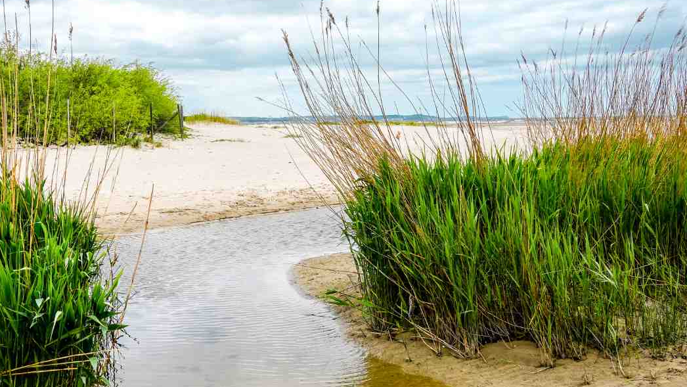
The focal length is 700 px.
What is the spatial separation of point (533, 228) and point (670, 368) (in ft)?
3.25

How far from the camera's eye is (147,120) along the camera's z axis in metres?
17.3

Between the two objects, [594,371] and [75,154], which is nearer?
[594,371]

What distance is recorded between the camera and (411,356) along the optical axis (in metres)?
4.65

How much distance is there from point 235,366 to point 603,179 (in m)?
2.90

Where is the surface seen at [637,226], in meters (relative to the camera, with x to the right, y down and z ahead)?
(2.09, 0.22, 5.36)

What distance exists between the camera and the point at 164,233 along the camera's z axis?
27.8ft

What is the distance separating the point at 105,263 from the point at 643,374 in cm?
445

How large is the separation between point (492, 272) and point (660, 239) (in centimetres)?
163

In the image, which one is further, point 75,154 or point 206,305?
point 75,154

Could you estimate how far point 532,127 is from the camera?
637cm

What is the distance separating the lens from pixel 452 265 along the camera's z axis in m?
4.35

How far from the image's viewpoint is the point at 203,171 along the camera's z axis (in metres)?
13.0

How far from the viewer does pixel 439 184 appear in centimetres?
484

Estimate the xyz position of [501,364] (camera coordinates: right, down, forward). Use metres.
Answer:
(0.91, 0.99, 4.34)

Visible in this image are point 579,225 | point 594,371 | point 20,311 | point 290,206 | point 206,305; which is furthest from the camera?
point 290,206

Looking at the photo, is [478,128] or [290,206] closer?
[478,128]

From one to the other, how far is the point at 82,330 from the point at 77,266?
0.38 metres

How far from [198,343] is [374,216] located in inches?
59.0

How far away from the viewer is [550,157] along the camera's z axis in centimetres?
579

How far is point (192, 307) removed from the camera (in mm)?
5690

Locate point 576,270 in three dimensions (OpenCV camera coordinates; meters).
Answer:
(1.31, 0.43, 4.24)

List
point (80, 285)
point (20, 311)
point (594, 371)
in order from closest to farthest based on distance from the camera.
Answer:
point (20, 311), point (80, 285), point (594, 371)
